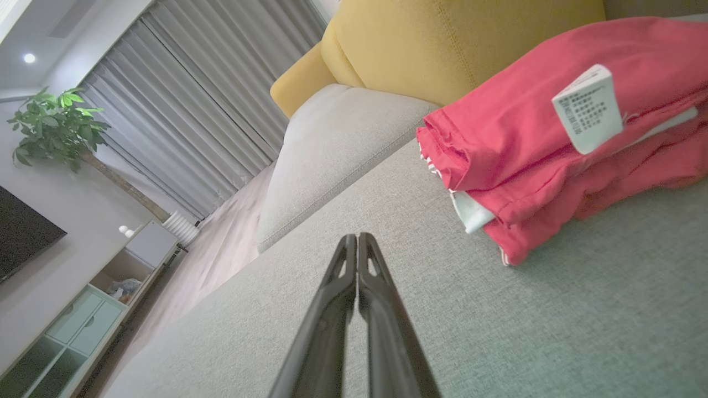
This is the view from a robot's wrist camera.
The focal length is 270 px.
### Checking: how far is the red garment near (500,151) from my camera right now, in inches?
6.2 in

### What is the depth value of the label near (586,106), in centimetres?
13.3 cm

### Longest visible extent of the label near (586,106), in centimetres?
3.5 cm

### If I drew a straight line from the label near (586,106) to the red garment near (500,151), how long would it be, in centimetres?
4.4 cm

